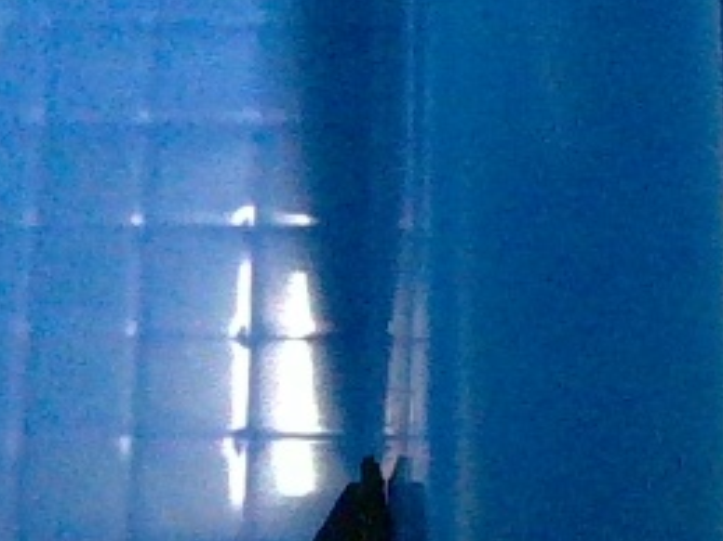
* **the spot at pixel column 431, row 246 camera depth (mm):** 67
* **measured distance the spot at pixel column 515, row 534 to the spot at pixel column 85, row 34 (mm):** 181
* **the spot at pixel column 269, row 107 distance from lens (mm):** 227
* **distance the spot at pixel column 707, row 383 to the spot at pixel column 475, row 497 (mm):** 15
